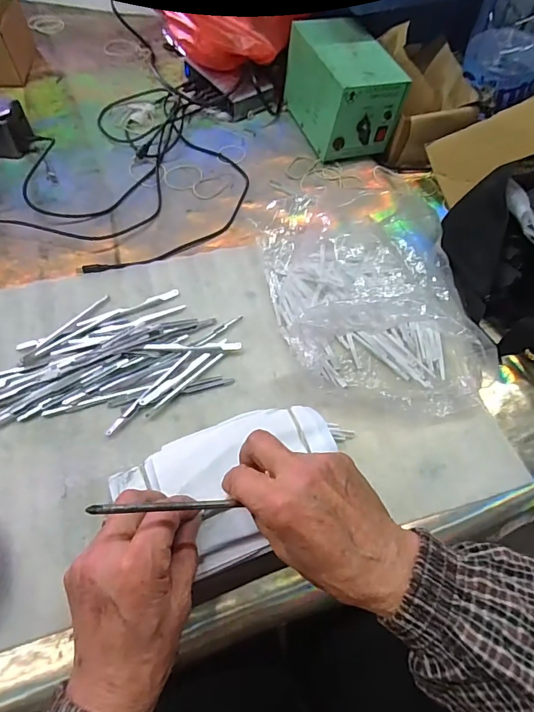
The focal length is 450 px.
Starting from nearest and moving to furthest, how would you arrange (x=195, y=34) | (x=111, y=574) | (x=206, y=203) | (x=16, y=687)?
(x=111, y=574)
(x=16, y=687)
(x=206, y=203)
(x=195, y=34)

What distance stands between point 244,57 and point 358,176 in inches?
9.01

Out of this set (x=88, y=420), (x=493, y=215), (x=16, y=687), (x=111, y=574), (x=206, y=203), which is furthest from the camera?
(x=206, y=203)

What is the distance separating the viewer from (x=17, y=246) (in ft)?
1.631

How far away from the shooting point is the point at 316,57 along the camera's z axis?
1.764 feet

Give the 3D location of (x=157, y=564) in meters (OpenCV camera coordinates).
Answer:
(-0.059, 0.114, 0.244)

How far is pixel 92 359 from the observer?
0.409 m

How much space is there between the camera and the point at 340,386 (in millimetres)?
416

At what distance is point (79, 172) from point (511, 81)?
22.41 inches

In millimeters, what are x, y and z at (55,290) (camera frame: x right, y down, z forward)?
(-217, -68, 459)

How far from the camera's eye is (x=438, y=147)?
22.29 inches

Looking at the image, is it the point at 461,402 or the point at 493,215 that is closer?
the point at 461,402

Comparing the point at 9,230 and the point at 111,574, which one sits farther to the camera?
the point at 9,230

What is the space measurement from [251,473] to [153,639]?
0.100 meters

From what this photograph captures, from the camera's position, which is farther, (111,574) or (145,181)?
(145,181)

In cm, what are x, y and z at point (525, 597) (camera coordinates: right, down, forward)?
(14.1, 13.2, 24.4)

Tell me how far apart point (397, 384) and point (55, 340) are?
32.6 cm

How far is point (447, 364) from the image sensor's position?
0.428 metres

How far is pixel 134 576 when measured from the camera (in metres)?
0.235

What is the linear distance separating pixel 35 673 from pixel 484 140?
2.344 ft

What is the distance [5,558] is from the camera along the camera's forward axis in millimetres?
332

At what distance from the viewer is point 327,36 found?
22.04 inches

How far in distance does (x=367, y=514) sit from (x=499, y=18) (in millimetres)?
609
